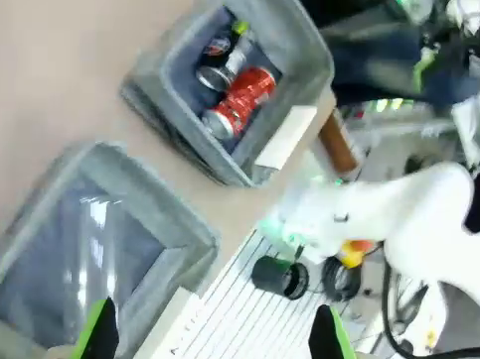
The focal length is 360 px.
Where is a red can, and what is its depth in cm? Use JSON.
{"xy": [242, 91], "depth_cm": 50.3}
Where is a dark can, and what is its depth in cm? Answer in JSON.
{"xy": [221, 57], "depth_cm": 48.0}
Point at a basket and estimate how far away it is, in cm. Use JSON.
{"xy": [161, 81], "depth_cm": 37.5}
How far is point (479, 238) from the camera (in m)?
0.436
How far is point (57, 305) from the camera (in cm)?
43.6
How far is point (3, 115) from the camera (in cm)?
38.7
